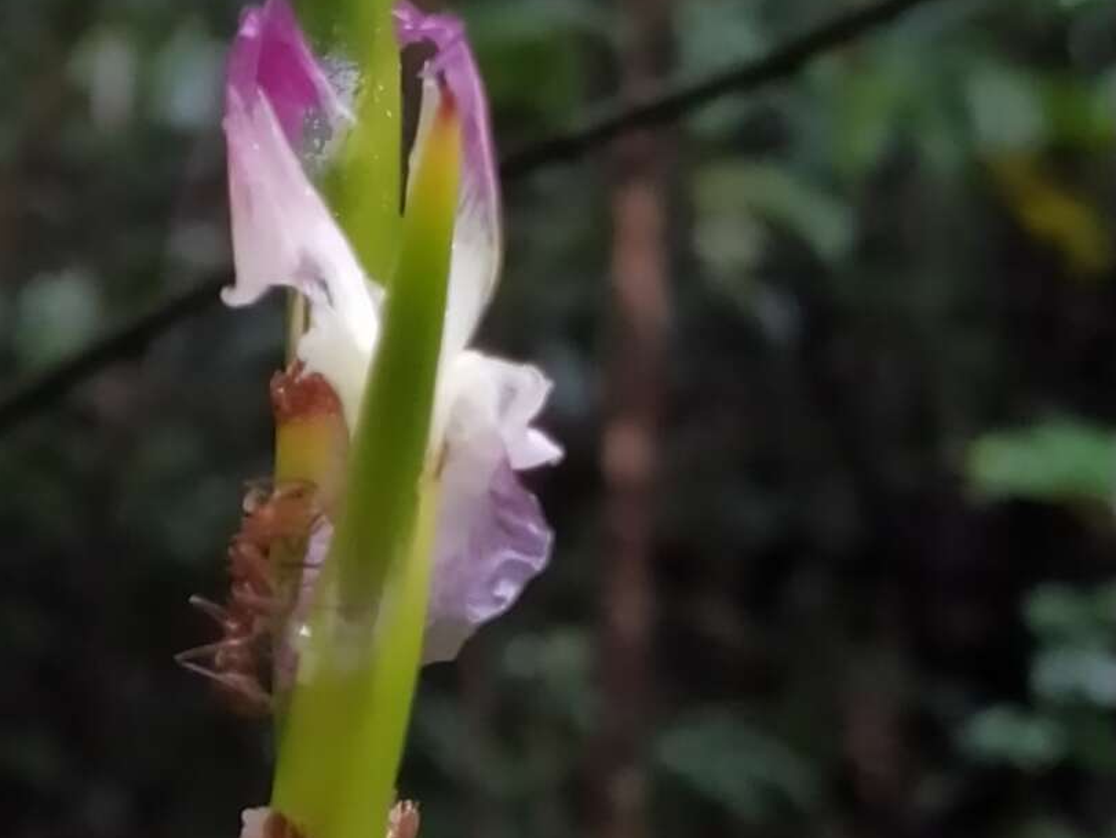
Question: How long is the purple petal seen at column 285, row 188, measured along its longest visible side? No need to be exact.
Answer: 23 millimeters

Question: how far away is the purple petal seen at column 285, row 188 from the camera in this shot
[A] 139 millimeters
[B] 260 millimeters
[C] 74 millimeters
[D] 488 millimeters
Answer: A

